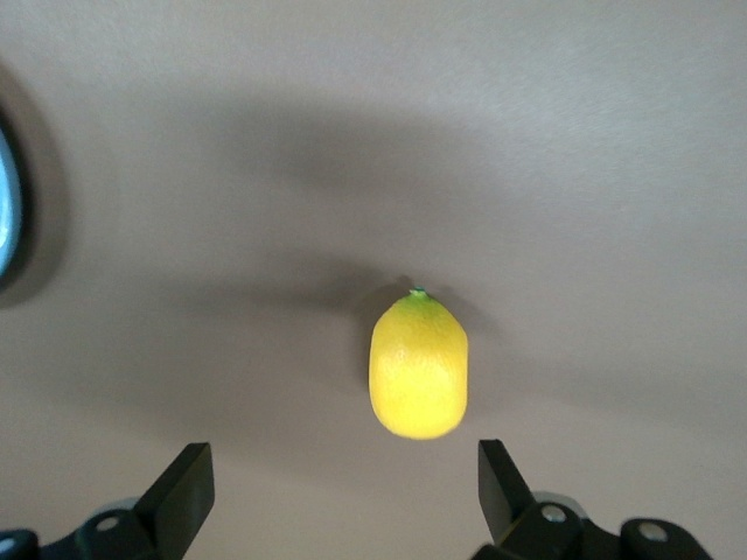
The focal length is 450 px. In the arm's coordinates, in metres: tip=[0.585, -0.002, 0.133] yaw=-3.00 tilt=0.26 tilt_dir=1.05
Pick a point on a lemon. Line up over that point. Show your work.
Lemon: pixel (418, 341)
Spot straight below the gripper: (380, 341)
Error right in the picture ≈ 0.021 m
Error up in the picture ≈ 0.003 m
Picture right, in the arm's axes = (cos(yaw), sin(yaw)) = (cos(-3.00), sin(-3.00)) = (-0.990, -0.141)
Picture up, in the arm's axes = (-sin(yaw), cos(yaw)) = (0.141, -0.990)
Move = error right × picture right + error up × picture up = 0.021 × (-0.990, -0.141) + 0.003 × (0.141, -0.990) = (-0.020, -0.006) m
Goal = tip + move = (0.585, -0.002) + (-0.020, -0.006) = (0.565, -0.008) m
Distance to move = √((-0.020)² + (-0.006)²) = 0.021 m
Lined up before moving (within 0.02 m)? 0.021 ≥ 0.02, so no
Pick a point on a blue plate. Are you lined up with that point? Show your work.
Blue plate: pixel (8, 172)
Spot straight below the gripper: (380, 341)
Error right in the picture ≈ -0.235 m
Error up in the picture ≈ 0.088 m
Picture right, in the arm's axes = (cos(yaw), sin(yaw)) = (cos(-3.00), sin(-3.00)) = (-0.990, -0.141)
Picture up, in the arm's axes = (-sin(yaw), cos(yaw)) = (0.141, -0.990)
Move = error right × picture right + error up × picture up = -0.235 × (-0.990, -0.141) + 0.088 × (0.141, -0.990) = (0.245, -0.054) m
Goal = tip + move = (0.585, -0.002) + (0.245, -0.054) = (0.830, -0.056) m
Distance to move = √(0.245² + (-0.054)²) = 0.251 m
Lined up (within 0.02 m)? 0.251 ≥ 0.02, so no
